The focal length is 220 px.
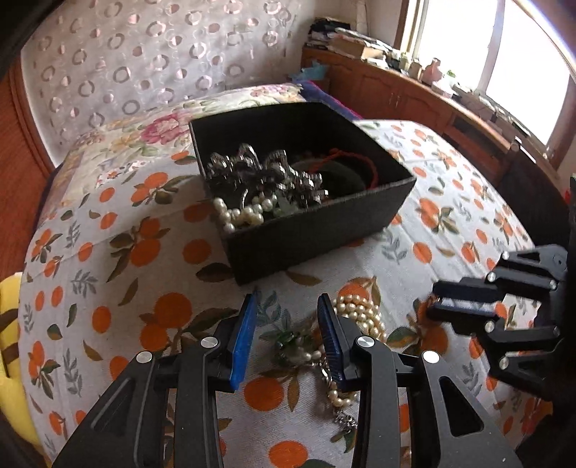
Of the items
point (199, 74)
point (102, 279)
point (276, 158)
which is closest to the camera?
point (276, 158)

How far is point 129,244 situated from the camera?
0.146 meters

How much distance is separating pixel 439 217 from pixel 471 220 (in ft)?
0.200

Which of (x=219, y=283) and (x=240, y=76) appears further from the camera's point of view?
(x=240, y=76)

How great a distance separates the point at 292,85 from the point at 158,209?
1334 millimetres

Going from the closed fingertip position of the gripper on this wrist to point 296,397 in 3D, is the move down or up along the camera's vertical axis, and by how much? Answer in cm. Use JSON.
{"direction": "down", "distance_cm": 5.0}

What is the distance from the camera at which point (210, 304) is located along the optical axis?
0.129m

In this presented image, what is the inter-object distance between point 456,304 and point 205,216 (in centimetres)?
21.6

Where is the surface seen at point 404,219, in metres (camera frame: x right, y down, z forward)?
(0.106, -0.023, 0.180)

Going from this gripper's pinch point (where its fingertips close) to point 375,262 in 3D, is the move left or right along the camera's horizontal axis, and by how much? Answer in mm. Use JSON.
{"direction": "right", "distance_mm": 65}

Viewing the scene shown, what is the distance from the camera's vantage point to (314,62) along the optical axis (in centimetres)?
145.5

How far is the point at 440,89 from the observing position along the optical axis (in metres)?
0.820

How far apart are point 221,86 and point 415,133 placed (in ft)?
6.134

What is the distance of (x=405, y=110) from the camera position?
1.057 m

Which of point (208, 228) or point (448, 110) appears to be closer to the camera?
point (208, 228)

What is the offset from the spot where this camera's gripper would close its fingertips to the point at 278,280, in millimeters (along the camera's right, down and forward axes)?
(-6, -12, 11)

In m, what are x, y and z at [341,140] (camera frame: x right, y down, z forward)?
(0.048, -0.092, 0.176)

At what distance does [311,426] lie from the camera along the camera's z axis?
0.302 ft

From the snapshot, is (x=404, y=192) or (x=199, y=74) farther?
(x=199, y=74)

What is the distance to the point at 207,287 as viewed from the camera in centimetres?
13.4

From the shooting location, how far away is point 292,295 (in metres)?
0.137

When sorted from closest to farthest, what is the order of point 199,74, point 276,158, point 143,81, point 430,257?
point 276,158, point 430,257, point 143,81, point 199,74

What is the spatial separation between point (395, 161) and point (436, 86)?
1.386m

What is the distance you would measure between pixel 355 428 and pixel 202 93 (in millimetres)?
2116

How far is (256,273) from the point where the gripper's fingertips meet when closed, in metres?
0.026

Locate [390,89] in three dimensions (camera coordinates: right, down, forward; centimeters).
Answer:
(67.0, -101.2, 106.2)

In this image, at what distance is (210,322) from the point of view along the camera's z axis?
4.81 inches
